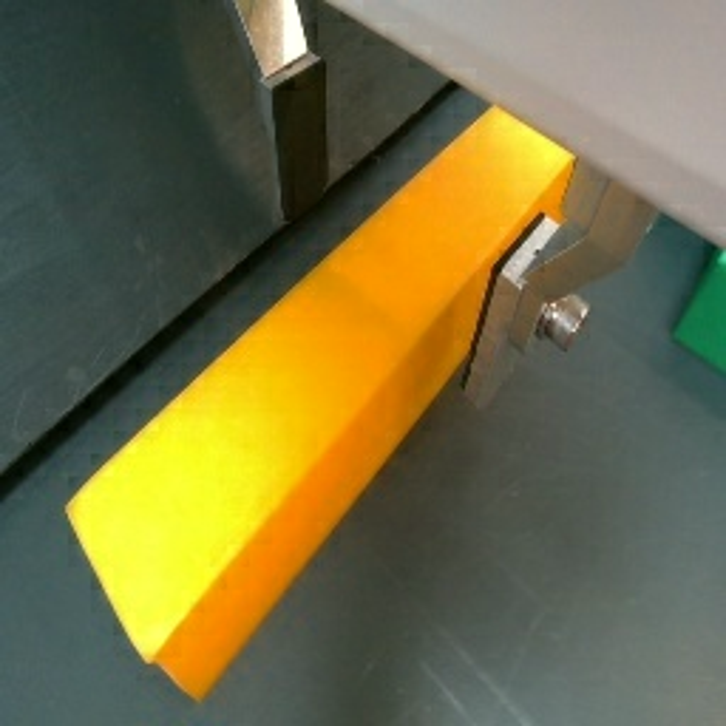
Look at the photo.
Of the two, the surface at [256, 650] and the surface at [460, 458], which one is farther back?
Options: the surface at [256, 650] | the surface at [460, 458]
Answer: the surface at [460, 458]
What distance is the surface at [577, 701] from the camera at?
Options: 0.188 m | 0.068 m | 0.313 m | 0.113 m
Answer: 0.113 m
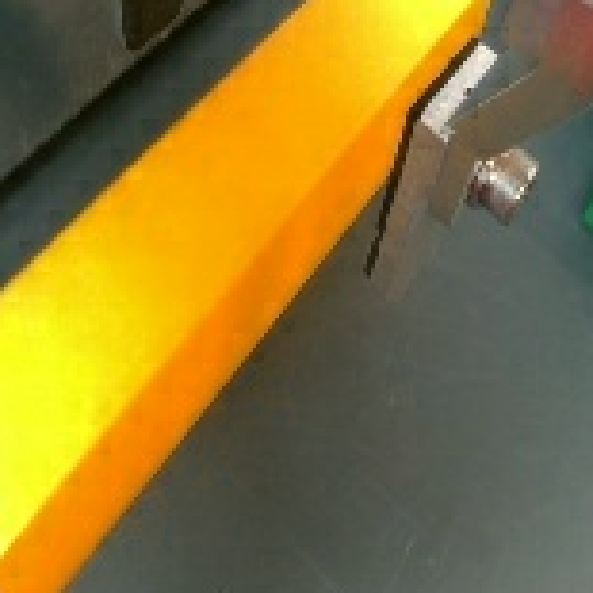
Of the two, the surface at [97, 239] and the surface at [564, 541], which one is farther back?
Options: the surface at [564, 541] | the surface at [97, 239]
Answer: the surface at [564, 541]
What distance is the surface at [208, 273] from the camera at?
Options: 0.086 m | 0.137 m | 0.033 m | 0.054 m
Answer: 0.137 m
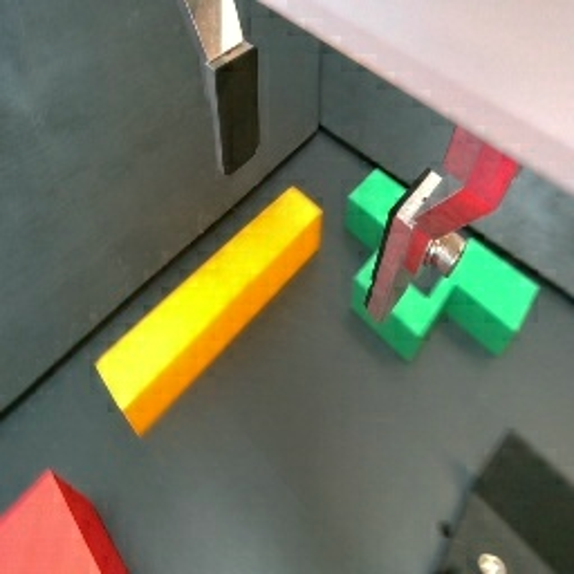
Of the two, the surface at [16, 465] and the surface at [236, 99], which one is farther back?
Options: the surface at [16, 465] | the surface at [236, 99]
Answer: the surface at [16, 465]
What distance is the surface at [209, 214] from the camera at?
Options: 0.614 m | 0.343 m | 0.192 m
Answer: 0.343 m
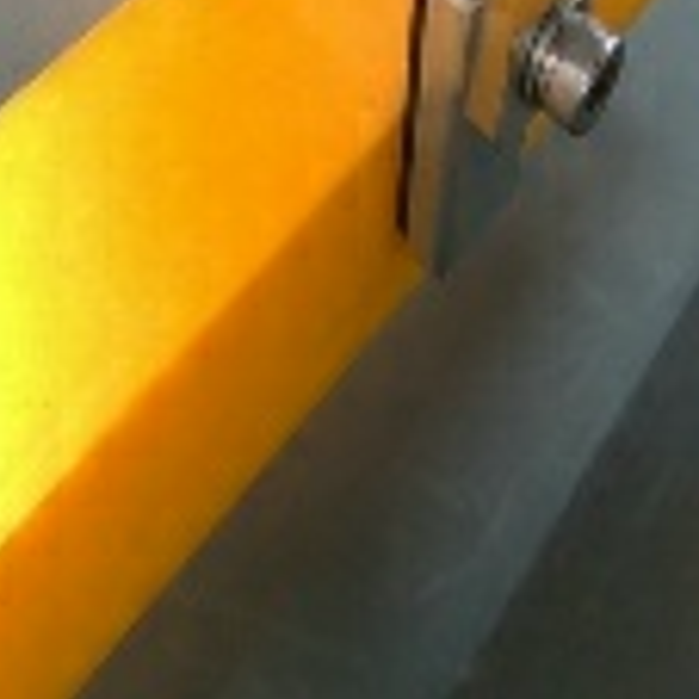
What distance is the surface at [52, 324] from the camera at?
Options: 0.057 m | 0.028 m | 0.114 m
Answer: 0.114 m
